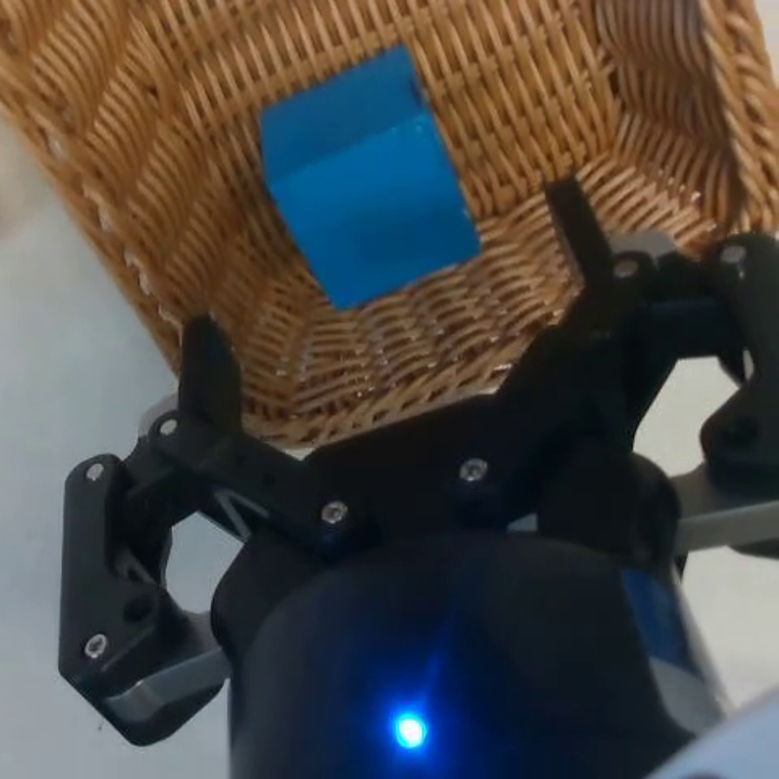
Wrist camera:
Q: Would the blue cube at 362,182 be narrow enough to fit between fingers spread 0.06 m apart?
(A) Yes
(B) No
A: A
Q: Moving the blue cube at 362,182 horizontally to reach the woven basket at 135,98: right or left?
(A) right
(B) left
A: B
